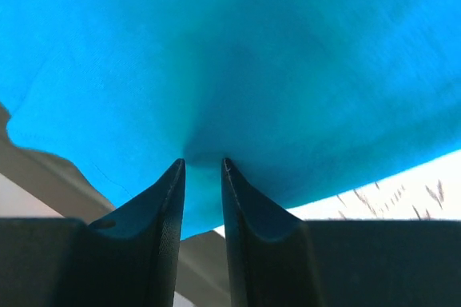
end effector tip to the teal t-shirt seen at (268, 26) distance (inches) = 3
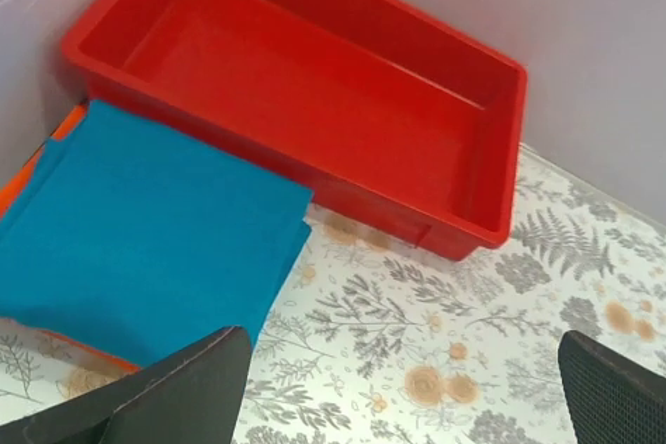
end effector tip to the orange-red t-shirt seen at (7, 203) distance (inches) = 17
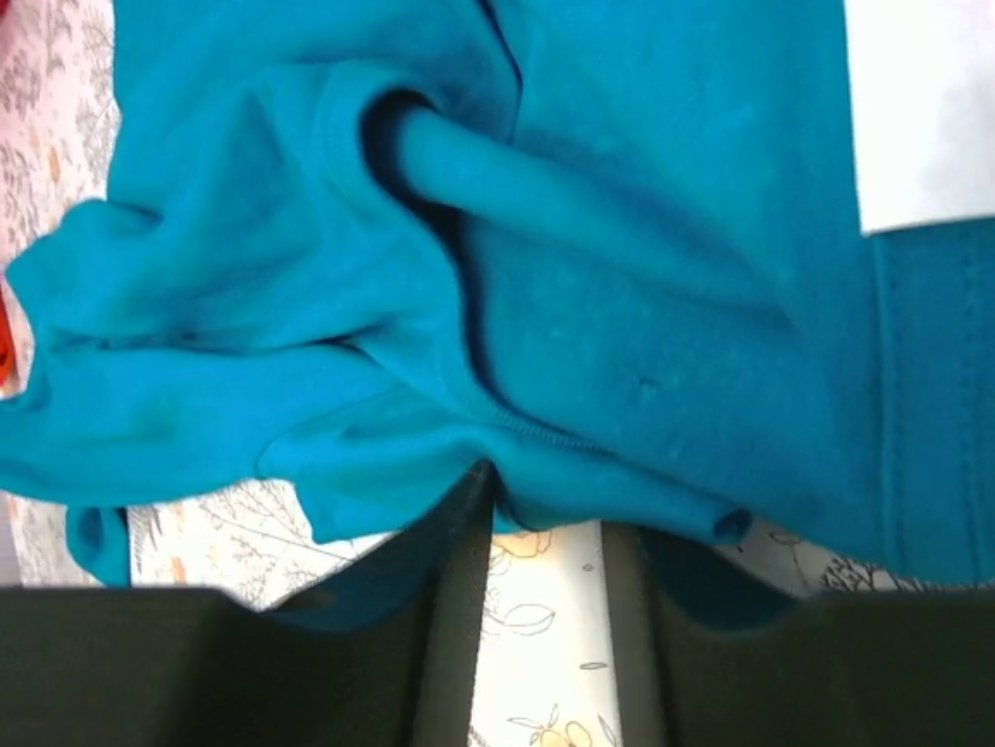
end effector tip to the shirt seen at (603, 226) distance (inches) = 3
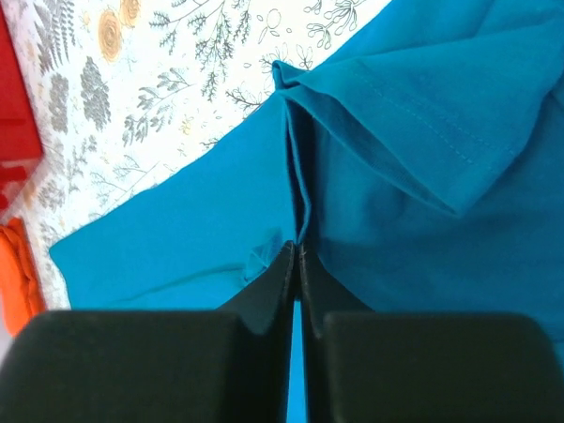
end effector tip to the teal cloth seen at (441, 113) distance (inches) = 3
